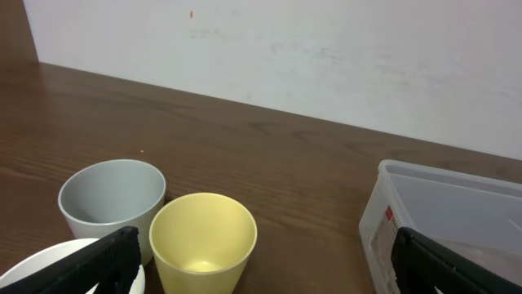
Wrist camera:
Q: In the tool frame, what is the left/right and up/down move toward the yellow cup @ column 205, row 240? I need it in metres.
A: left: 0.053 m, then down: 0.112 m
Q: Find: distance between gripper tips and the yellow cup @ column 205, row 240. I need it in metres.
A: roughly 0.166 m
